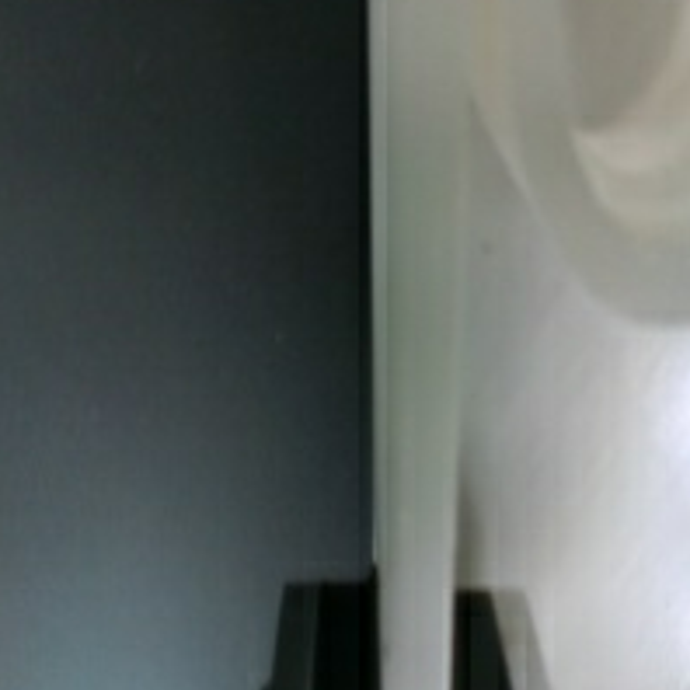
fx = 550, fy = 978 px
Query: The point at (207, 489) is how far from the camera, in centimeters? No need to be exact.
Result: Depth: 11 cm.
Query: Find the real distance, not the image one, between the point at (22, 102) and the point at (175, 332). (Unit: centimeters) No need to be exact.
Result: Straight line: 3 cm.
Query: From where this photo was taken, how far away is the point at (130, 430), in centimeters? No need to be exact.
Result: The depth is 11 cm.
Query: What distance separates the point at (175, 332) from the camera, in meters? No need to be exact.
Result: Roughly 0.10 m from the viewpoint.
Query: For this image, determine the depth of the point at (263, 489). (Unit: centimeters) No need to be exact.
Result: Somewhere near 11 cm.
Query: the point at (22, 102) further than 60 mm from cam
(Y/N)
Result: Y
